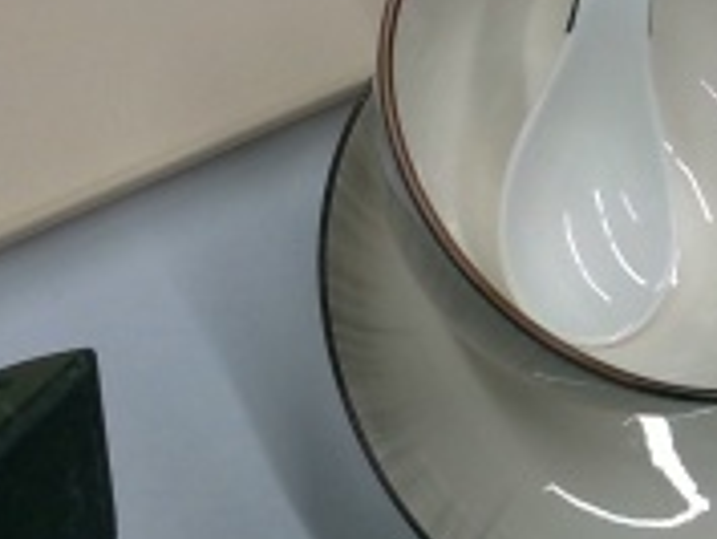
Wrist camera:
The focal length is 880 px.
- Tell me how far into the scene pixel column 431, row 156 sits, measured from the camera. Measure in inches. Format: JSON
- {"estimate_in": 7.5}
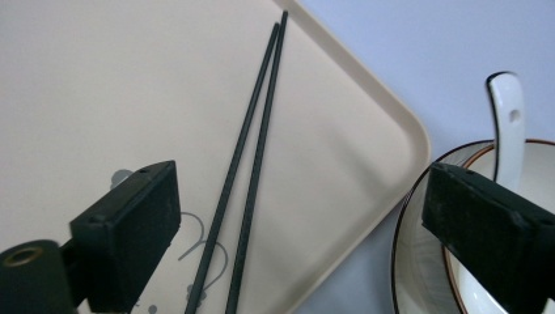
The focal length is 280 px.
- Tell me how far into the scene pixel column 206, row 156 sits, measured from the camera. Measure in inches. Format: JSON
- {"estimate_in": 7.4}
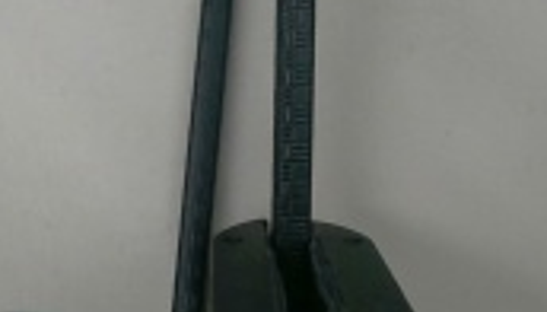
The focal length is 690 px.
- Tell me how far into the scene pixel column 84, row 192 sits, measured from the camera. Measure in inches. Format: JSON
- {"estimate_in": 4.6}
